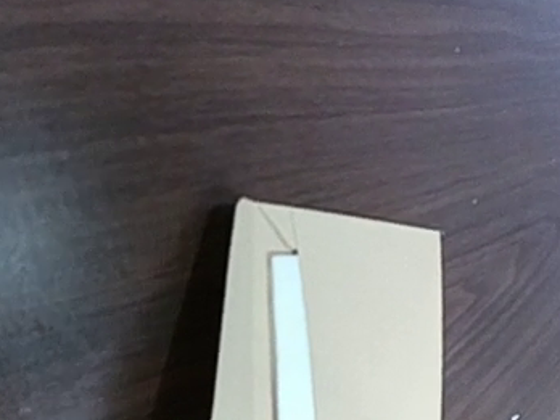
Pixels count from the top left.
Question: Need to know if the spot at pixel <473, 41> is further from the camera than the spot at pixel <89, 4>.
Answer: Yes

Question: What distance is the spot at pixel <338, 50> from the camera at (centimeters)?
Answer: 22.4 centimeters

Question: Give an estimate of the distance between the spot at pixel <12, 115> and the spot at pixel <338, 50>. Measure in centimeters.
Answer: 13.9 centimeters

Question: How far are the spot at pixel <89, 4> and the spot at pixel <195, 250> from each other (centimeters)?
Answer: 8.3 centimeters

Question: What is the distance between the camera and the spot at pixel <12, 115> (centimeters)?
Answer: 13.2 centimeters

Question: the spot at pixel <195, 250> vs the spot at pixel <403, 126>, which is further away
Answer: The spot at pixel <403, 126>

